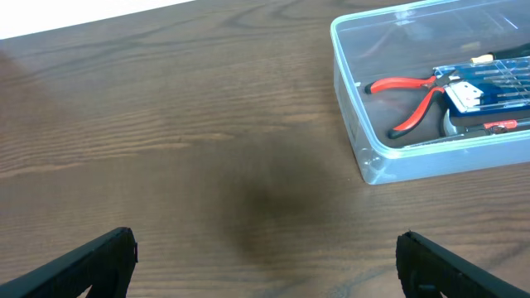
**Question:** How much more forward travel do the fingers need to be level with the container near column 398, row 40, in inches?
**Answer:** about 11.6 inches

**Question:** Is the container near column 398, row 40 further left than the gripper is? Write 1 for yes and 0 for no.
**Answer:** 0

